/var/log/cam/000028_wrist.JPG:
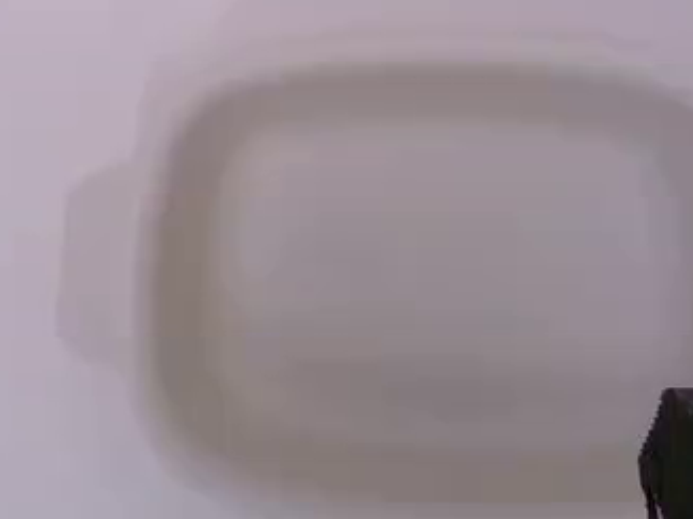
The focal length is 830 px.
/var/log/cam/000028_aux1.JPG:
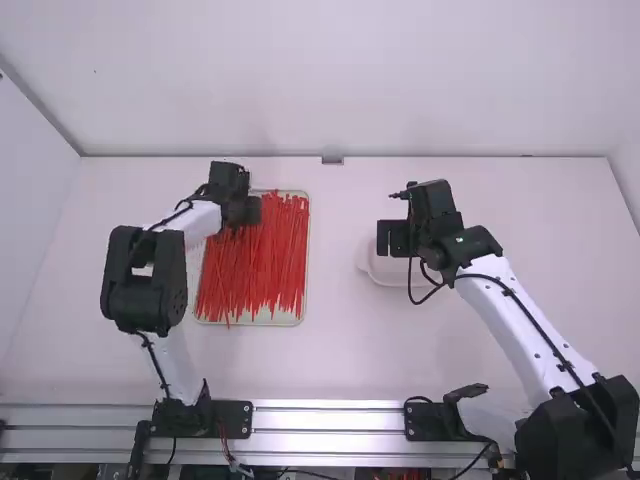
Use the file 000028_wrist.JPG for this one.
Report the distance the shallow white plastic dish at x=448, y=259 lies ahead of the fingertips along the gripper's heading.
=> roughly 16.9 cm
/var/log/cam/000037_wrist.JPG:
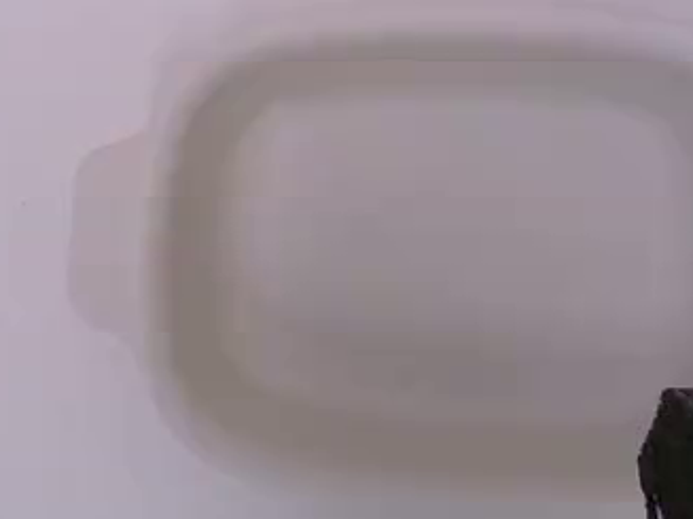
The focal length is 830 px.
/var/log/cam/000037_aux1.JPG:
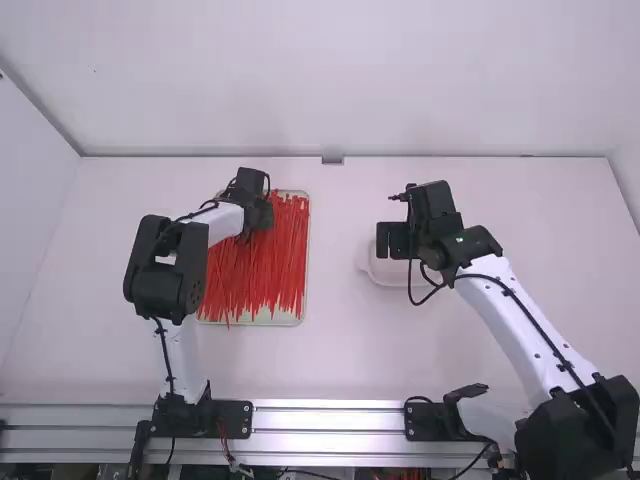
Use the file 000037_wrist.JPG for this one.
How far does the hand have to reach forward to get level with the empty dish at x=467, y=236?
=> roughly 17.0 cm
